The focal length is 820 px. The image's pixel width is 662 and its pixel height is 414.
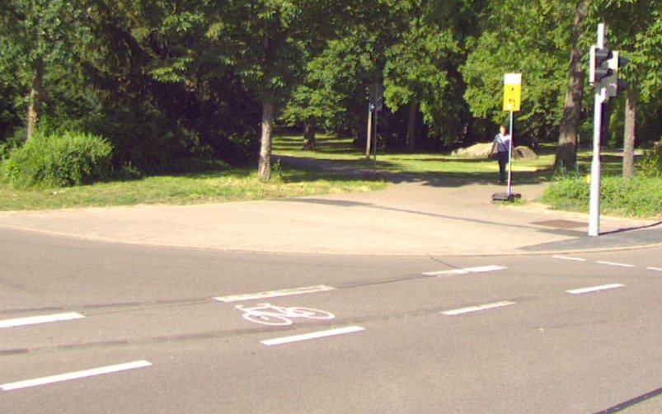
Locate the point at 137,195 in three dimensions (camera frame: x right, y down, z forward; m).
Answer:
(-4.40, -0.25, 18.28)

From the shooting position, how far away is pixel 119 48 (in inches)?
1018

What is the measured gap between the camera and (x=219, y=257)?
1051 cm

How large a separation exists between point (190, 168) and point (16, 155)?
21.0 feet

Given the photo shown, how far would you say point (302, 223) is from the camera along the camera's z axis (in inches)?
549

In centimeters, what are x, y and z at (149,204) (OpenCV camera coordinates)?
(-388, -4, 1730)

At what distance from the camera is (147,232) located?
12.6 m

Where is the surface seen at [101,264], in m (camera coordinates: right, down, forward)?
(-2.75, 0.65, 9.68)

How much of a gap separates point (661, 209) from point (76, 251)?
12.0 meters

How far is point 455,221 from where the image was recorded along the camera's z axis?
1499cm

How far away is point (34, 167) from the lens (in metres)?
19.4

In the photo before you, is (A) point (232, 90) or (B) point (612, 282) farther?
(A) point (232, 90)

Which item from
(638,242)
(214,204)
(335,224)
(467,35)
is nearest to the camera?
(638,242)

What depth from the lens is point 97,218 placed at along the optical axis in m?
14.3

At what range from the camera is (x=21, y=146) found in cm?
2322

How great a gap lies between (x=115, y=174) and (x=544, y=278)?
14.5m

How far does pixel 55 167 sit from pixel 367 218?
8.72m

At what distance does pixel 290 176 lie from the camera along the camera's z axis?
24.6m

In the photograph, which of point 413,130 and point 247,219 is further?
point 413,130

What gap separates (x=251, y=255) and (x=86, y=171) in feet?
36.0

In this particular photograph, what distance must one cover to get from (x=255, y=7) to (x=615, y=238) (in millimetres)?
11930

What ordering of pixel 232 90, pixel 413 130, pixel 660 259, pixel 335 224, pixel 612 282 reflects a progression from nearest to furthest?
pixel 612 282, pixel 660 259, pixel 335 224, pixel 232 90, pixel 413 130

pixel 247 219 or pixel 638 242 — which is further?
pixel 247 219
